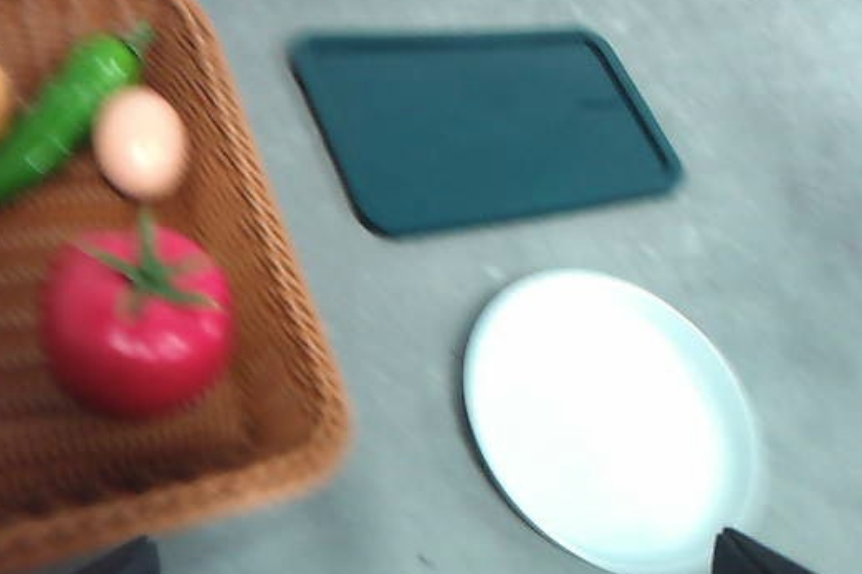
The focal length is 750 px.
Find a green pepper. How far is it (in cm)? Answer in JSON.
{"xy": [32, 133], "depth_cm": 37.2}
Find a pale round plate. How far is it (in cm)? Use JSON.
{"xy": [609, 419], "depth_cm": 45.0}
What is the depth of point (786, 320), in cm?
54.5
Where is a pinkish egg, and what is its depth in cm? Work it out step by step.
Pixel: (143, 141)
Edge pixels: (106, 176), (177, 114)
Apparent span = √((177 − 106)² + (176 − 114)²) = 94 px
Actual span ≈ 4.8 cm
Depth = focal length × actual span / apparent span = 750 × 4.8 / 94 = 38.3 cm
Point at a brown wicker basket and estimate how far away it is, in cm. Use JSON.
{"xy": [287, 306], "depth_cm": 34.7}
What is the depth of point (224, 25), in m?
0.498
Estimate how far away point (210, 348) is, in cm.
31.8
